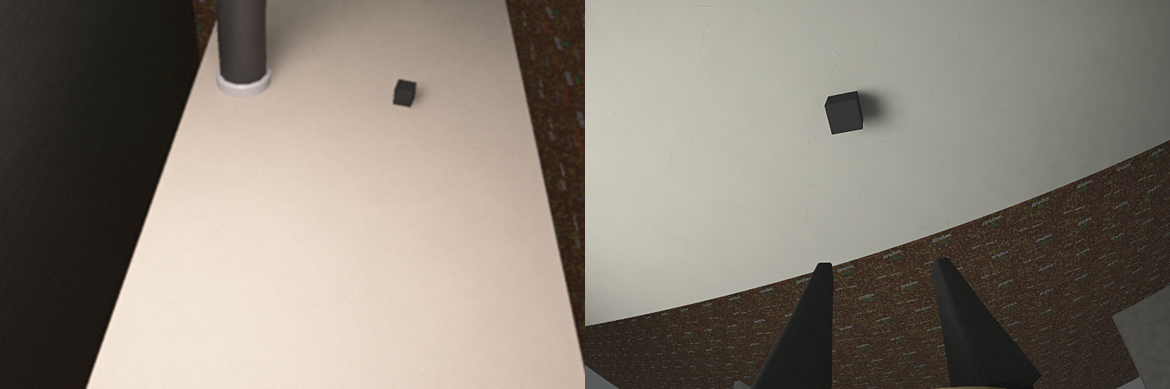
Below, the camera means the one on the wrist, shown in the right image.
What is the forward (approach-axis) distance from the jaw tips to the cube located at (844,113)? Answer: roughly 0.182 m
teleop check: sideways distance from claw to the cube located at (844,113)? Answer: left: 0.021 m
